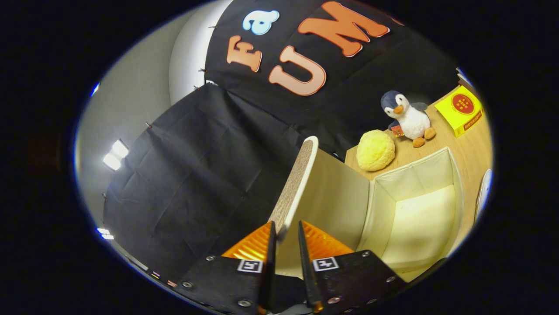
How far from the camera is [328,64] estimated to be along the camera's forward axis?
50.4cm

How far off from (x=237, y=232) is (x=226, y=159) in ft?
1.513

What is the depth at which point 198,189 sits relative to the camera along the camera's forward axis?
63.0 cm

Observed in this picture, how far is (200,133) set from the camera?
0.757 meters

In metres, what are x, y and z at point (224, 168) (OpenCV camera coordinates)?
(-0.329, 0.030, 0.744)

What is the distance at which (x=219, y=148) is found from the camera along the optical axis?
2.549 feet

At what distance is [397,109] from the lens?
302mm

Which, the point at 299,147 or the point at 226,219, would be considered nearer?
the point at 226,219

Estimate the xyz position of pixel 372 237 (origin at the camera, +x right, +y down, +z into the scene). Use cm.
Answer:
(17.0, 16.3, 20.2)

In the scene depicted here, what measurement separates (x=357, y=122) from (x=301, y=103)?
37.0 centimetres

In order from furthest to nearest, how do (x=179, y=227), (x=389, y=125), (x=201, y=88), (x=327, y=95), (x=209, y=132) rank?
(x=201, y=88), (x=209, y=132), (x=327, y=95), (x=179, y=227), (x=389, y=125)

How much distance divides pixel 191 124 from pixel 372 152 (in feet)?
3.232

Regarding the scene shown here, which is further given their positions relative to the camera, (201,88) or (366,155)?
(201,88)

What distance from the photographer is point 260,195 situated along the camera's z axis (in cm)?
76.8

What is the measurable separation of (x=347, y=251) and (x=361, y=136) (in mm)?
894

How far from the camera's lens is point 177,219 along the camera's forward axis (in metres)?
0.516

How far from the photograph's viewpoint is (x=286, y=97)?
822 mm
